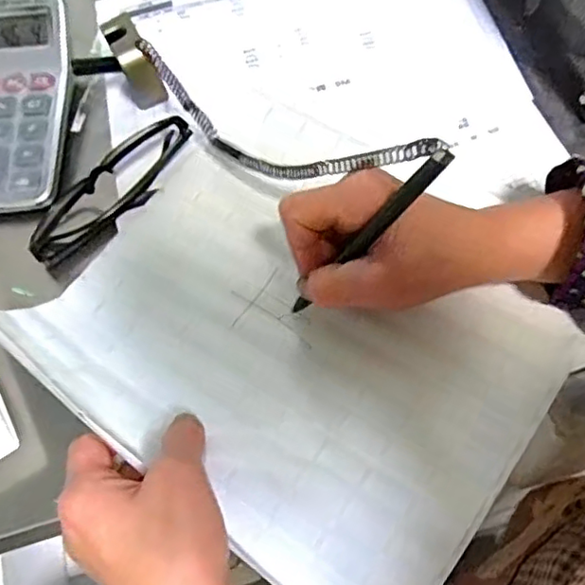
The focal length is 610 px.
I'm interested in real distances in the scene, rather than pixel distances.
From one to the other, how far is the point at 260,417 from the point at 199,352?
0.057 m

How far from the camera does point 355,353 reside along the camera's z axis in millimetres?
353

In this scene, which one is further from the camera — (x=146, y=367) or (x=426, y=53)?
(x=426, y=53)

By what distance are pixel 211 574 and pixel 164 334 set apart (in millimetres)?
157

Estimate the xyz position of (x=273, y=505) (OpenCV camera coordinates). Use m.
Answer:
(-0.010, 0.109, 0.303)

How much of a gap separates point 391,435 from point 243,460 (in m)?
0.081

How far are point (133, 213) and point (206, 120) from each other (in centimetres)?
7.8

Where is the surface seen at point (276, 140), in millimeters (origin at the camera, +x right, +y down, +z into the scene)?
(-10, -103, 435)

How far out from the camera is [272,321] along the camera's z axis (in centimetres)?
37.1

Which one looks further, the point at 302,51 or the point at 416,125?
the point at 302,51

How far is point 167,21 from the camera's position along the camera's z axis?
511mm

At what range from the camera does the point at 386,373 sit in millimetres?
343

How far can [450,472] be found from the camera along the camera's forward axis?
0.307m

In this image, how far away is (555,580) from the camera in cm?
35.8

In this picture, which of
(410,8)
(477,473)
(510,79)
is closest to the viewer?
(477,473)

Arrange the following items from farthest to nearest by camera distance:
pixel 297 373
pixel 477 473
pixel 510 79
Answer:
pixel 510 79 > pixel 297 373 > pixel 477 473

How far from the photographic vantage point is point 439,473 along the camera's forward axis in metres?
0.307

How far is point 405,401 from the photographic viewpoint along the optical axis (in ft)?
1.089

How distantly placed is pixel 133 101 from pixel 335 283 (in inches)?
9.87

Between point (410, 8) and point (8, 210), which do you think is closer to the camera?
point (8, 210)

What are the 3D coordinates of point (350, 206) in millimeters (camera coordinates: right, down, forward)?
(30, -42, 316)

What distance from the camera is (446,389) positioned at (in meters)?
0.330

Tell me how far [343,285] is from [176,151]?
0.637 feet
